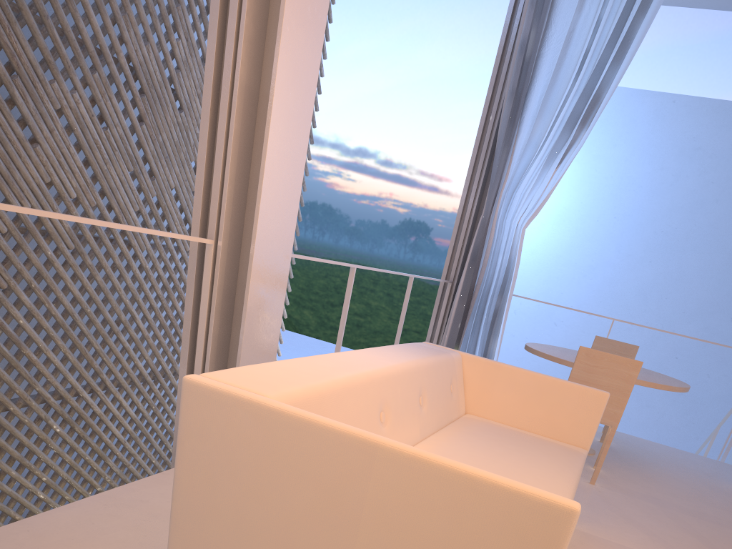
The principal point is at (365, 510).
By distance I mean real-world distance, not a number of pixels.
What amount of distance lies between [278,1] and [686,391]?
1701 mm

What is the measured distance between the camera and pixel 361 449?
66cm

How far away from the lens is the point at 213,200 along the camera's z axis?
1.19 metres

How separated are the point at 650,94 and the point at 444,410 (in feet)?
27.3

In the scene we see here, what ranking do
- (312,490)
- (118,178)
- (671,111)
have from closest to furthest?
(312,490), (118,178), (671,111)

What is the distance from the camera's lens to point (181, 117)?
3162mm

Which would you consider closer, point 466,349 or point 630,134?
point 466,349

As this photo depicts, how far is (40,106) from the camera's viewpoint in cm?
236

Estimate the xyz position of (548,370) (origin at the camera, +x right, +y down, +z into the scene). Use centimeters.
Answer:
(269, -206, 865)

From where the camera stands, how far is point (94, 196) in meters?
2.76

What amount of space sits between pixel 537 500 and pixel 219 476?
393 millimetres

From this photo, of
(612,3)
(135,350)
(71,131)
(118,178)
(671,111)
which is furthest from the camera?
(671,111)

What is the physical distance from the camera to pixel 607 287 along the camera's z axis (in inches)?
316

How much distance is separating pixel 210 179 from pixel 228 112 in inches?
4.9

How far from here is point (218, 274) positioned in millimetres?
1234

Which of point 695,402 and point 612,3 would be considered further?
point 695,402

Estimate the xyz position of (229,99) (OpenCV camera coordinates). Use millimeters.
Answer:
(-259, -782, 1117)

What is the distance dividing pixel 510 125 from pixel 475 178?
10.4 inches

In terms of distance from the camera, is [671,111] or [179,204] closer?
[179,204]

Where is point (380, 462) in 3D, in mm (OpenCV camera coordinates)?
(16, -54, 655)

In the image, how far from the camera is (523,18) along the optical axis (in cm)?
223

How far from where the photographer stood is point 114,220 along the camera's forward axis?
3017 mm

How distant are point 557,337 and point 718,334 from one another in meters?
2.02
